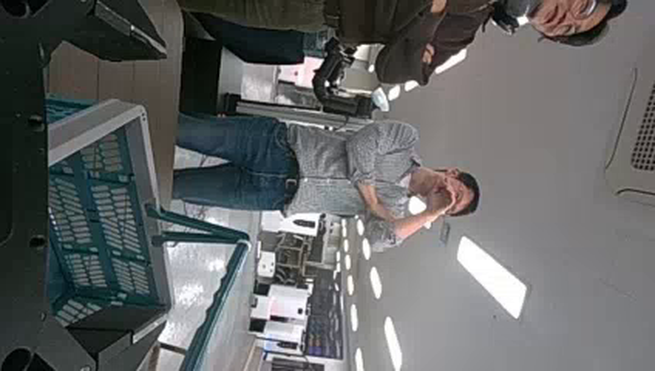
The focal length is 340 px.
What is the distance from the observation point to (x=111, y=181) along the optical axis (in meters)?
0.371

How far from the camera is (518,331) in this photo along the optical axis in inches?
97.61

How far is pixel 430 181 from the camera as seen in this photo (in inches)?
54.91

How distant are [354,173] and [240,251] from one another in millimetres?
925

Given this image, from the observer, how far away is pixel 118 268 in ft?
1.458

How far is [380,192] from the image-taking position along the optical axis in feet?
4.507

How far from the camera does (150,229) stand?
1.313ft

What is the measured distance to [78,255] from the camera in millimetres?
438

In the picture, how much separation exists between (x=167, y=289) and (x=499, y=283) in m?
2.920

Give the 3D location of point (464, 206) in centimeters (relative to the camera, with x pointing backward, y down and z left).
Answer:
(-137.8, 7.0, -55.4)

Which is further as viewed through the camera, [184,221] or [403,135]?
[403,135]

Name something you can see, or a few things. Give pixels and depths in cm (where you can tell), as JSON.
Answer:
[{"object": "handle", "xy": [204, 235]}, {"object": "crate", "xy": [96, 186], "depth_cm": 37.7}]

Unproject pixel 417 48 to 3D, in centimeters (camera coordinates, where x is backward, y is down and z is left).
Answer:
(-92.8, -39.2, -24.5)

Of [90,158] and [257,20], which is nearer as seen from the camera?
[90,158]

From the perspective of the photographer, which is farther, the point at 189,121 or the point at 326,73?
the point at 326,73

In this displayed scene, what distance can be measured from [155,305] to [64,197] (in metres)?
0.187

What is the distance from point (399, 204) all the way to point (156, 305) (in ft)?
3.596

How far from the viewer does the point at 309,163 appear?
1.273 metres
